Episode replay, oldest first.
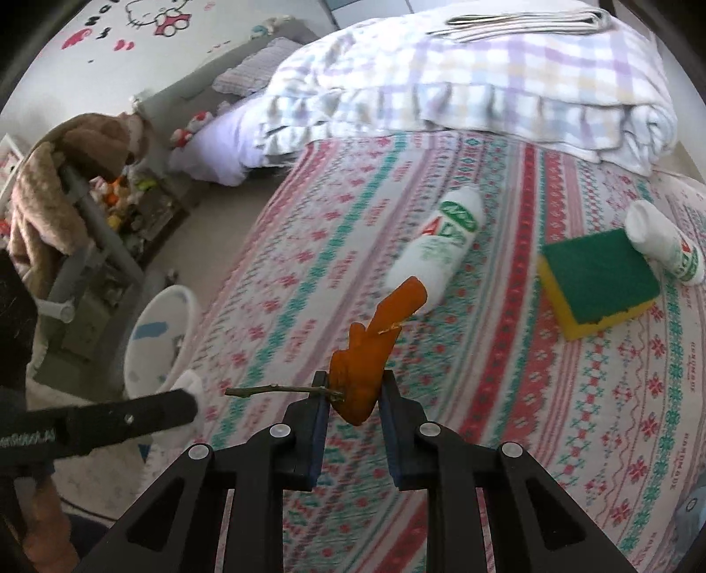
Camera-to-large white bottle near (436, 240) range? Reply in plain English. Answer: Somewhere near 16.4 centimeters.
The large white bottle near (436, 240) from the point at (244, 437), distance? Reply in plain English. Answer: Estimated: 19.7 centimeters.
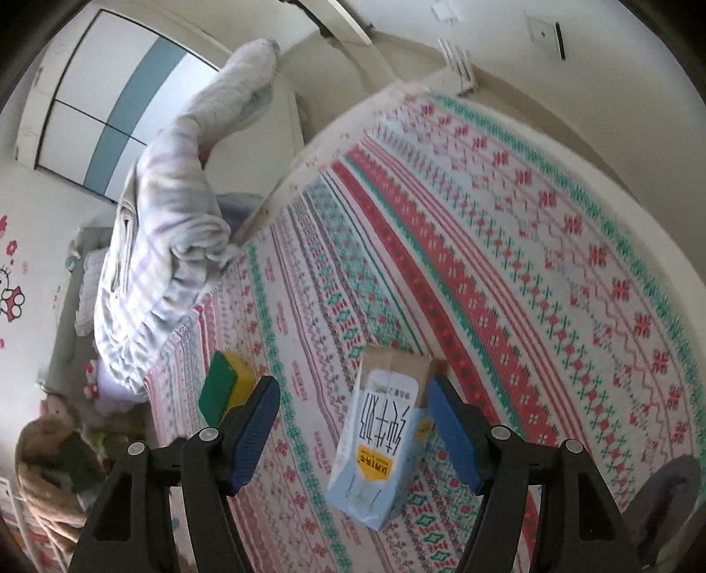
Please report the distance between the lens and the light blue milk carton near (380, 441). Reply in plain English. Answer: Its depth is about 14.7 centimeters.
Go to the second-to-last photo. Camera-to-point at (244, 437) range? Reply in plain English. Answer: It's about 18.0 centimeters away.
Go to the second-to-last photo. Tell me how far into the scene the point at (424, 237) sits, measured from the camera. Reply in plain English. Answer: 16.8 centimeters, roughly.
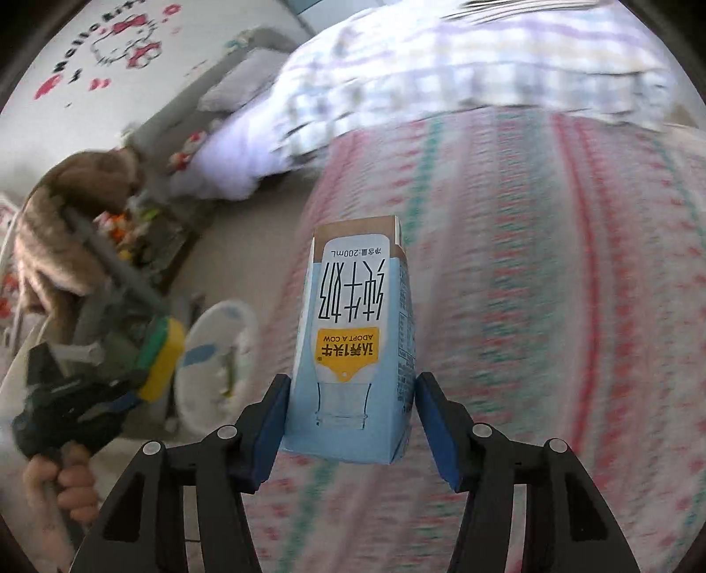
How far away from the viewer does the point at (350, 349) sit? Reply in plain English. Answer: Depth: 10.0 centimeters.
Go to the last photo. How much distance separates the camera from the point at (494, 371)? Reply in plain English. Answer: 14.1 centimeters.
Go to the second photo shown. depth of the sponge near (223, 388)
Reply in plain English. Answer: 26.1 centimeters.
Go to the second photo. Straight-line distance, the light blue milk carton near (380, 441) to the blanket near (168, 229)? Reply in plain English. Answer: 28.8 centimeters
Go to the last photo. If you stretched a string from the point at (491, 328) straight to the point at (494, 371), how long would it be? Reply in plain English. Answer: I'd say 2.8 centimeters.
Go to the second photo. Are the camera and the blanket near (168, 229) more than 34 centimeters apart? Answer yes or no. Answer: No.
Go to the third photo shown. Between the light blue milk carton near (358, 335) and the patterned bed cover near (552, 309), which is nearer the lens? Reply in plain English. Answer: That would be the light blue milk carton.
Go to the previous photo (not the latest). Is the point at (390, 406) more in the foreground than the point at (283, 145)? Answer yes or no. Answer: Yes.
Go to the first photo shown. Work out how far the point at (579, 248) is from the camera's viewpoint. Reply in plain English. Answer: Depth: 12.8 centimeters.
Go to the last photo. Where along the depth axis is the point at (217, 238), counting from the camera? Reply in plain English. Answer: 128.0 centimeters, roughly.
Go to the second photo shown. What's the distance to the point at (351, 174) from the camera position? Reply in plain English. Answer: Somewhere near 27.1 centimeters.
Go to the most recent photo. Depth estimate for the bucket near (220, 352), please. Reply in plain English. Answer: I'd estimate 38.3 centimeters.
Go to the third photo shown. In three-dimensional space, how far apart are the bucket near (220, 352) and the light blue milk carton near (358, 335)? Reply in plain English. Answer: It's about 35.5 centimeters.
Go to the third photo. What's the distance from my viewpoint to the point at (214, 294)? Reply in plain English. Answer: Maybe 101.4 centimeters.
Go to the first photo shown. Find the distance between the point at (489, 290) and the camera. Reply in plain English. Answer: That's 17.3 centimeters.
